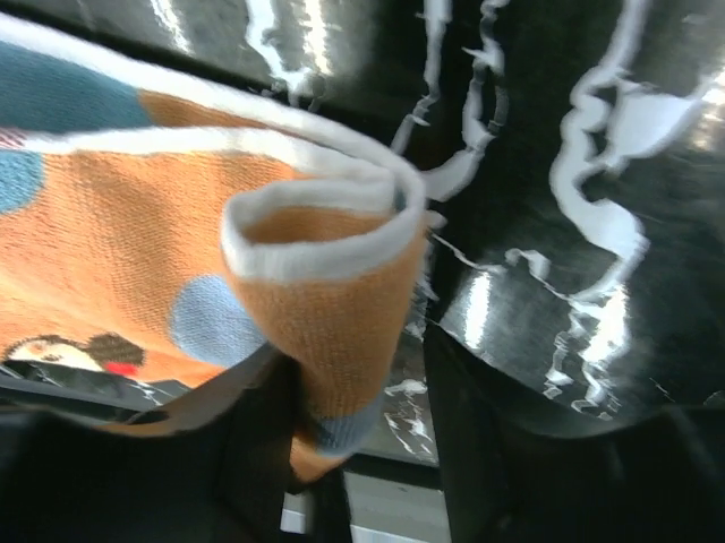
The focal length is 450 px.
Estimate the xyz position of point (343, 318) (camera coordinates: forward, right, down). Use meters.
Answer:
(0.095, -0.005, 0.009)

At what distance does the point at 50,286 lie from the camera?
0.130 m

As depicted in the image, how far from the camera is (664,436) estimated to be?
0.035 m

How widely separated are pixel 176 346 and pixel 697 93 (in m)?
0.150

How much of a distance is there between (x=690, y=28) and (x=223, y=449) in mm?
104

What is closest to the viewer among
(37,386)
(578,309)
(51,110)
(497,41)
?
(497,41)

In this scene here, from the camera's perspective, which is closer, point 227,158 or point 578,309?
point 227,158

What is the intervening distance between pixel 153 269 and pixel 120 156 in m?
0.034

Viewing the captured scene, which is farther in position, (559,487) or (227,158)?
(227,158)

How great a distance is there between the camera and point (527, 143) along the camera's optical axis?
9.7 centimetres

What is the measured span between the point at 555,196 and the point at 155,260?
0.352 ft

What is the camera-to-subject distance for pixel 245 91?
10.3 centimetres

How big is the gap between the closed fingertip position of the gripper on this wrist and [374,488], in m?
0.186

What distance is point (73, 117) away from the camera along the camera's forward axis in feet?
0.348

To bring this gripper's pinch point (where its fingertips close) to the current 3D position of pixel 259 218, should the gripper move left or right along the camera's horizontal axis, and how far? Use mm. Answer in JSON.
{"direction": "left", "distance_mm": 22}

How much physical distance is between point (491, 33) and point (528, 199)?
0.040 meters

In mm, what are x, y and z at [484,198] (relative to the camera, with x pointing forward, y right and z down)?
(110, 29, -19)

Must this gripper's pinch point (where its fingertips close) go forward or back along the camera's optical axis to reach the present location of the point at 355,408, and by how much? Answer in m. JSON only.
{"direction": "back", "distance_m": 0.031}

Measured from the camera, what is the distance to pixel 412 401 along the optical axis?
0.196m

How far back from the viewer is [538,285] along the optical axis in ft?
0.419

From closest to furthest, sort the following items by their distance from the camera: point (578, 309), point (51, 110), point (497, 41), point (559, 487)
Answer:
point (559, 487) < point (497, 41) < point (51, 110) < point (578, 309)

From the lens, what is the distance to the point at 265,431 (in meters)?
0.095

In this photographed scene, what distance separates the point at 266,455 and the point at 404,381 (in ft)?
0.318

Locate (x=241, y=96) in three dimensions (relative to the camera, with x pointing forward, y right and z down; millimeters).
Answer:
(100, -28, -41)

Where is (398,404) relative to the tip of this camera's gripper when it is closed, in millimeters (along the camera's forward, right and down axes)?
(52, 16, 39)

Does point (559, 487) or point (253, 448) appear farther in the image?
point (253, 448)

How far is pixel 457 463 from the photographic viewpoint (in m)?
0.096
